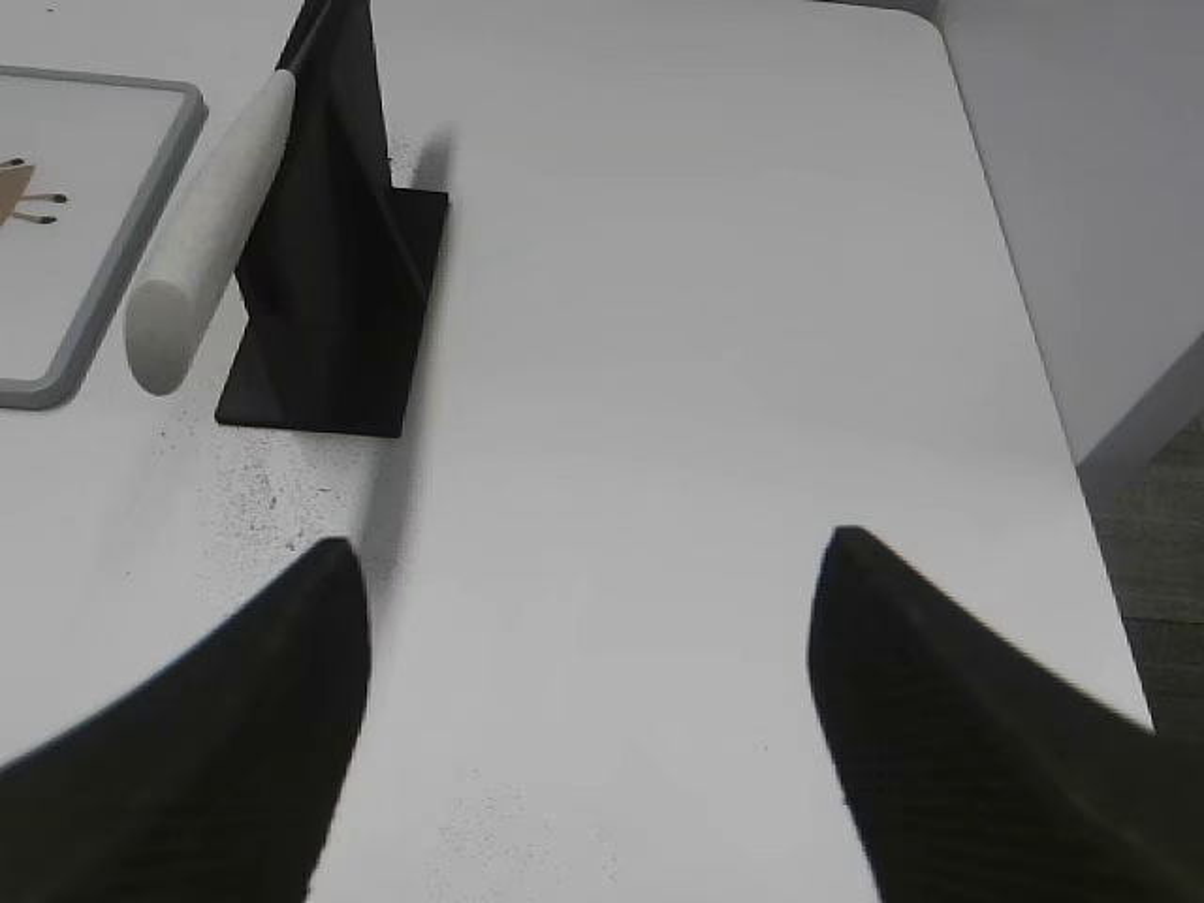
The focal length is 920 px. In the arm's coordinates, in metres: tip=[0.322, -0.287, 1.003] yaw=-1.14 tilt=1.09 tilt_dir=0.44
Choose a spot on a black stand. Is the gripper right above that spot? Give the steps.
Black stand: at (335, 268)
Spot straight below the gripper: below the picture
Gap right in the picture ≈ -0.106 m
Gap up in the picture ≈ 0.232 m
Picture right, in the arm's axes = (cos(yaw), sin(yaw)) = (cos(-1.14), sin(-1.14)) = (0.418, -0.909)
Picture up, in the arm's axes = (-sin(yaw), cos(yaw)) = (0.909, 0.418)
Move = gap right * picture right + gap up * picture up = -0.106 * (0.418, -0.909) + 0.232 * (0.909, 0.418) = (0.167, 0.193) m
New position = tip + move = (0.322, -0.287) + (0.167, 0.193) = (0.489, -0.094) m
Length of the move = sqrt(0.167^2 + 0.193^2) = 0.255 m
Lined up (within 0.02 m)? 0.255 >= 0.02, so no
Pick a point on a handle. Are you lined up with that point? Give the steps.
Handle: at (198, 249)
Spot straight below the gripper: below the picture
Gap right in the picture ≈ -0.108 m
Gap up in the picture ≈ 0.142 m
Picture right, in the arm's axes = (cos(yaw), sin(yaw)) = (cos(-1.14), sin(-1.14)) = (0.418, -0.909)
Picture up, in the arm's axes = (-sin(yaw), cos(yaw)) = (0.909, 0.418)
Move = gap right * picture right + gap up * picture up = -0.108 * (0.418, -0.909) + 0.142 * (0.909, 0.418) = (0.084, 0.158) m
New position = tip + move = (0.322, -0.287) + (0.084, 0.158) = (0.406, -0.129) m
Length of the move = sqrt(0.084^2 + 0.158^2) = 0.179 m
Lined up (within 0.02 m)? 0.179 >= 0.02, so no
